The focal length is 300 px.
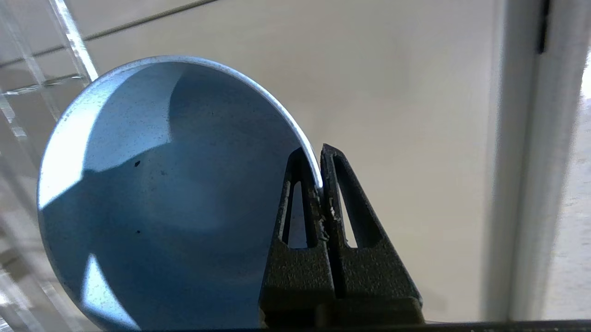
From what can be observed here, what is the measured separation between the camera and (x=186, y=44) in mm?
211

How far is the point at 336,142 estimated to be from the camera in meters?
0.215

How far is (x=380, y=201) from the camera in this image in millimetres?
228

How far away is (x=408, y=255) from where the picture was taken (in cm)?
24.5

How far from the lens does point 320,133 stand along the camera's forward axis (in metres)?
0.215
